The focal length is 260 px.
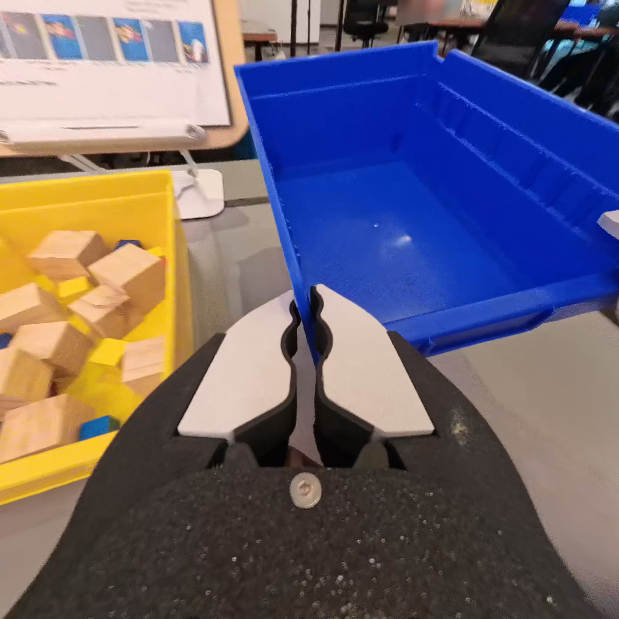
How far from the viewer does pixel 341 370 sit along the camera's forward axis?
79mm

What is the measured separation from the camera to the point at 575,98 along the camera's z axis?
96.50 inches

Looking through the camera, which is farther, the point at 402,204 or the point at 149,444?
the point at 402,204

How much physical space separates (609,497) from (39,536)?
435 mm

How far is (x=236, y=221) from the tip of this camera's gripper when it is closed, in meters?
0.333

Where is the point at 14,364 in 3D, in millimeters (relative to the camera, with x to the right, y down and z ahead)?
(-221, 41, 195)

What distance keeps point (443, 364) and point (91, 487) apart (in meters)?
0.296

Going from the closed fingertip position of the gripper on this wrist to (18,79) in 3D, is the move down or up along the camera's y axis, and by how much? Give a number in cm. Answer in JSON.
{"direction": "up", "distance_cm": 23.3}

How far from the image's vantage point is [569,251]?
18.6 centimetres

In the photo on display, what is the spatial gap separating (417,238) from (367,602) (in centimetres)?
25.8

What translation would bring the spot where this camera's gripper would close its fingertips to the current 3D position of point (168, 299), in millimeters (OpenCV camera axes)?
(-102, 2, 47)

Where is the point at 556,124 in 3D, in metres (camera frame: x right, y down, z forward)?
(0.173, -0.129, 0.181)

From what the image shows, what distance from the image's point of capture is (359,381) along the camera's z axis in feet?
0.249

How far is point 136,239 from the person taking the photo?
351 mm

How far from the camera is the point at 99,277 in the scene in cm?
27.1

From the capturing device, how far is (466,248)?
0.786 feet

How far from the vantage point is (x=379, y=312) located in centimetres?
20.8

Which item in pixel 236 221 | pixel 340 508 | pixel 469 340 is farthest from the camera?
pixel 236 221

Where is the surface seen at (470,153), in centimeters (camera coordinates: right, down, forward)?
(15.2, -14.7, 24.5)

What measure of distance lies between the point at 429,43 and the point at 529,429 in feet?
1.267

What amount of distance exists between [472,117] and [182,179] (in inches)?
18.23

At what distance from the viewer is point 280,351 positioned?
8.7 centimetres

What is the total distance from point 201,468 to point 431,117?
1.190 ft

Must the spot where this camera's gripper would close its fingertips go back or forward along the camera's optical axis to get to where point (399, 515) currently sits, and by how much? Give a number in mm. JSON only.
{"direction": "back", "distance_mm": 98}

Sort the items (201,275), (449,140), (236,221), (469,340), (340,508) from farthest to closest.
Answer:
(236,221)
(201,275)
(449,140)
(469,340)
(340,508)

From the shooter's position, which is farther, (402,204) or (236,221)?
(236,221)

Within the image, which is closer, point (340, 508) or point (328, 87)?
point (340, 508)
